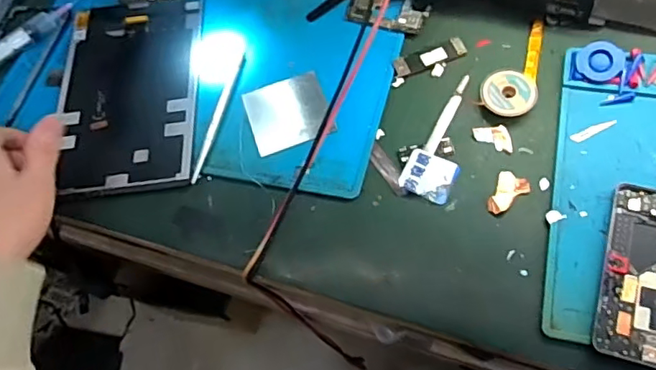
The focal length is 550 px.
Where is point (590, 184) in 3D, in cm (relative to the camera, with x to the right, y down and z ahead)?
(20.1, 0.0, 39.1)

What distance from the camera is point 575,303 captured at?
0.355 metres

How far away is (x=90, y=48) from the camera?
1.773 ft

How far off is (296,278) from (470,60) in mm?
235

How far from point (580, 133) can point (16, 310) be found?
0.415m

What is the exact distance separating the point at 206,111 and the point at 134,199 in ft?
0.303

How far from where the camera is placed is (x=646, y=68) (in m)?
0.414

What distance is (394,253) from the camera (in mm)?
404

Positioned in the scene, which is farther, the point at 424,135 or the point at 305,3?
the point at 305,3

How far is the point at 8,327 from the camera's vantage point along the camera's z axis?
37.7 centimetres

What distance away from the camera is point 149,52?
0.526 meters

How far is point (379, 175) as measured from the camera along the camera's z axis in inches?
17.17

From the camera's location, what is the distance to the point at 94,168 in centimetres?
48.0

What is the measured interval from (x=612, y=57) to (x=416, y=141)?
17.6cm

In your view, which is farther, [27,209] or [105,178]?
[105,178]

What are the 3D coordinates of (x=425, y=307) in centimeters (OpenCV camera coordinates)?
(7.1, 8.8, 38.5)

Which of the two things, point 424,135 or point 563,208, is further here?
point 424,135

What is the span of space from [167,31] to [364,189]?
250 mm

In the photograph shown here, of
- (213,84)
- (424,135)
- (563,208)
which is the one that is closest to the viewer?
(563,208)

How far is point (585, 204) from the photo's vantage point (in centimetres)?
38.5

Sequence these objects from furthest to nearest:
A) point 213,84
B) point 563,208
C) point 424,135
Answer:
point 213,84
point 424,135
point 563,208

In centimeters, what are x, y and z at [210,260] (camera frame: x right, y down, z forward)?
(-8.5, 5.8, 43.5)

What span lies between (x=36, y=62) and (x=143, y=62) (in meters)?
0.106
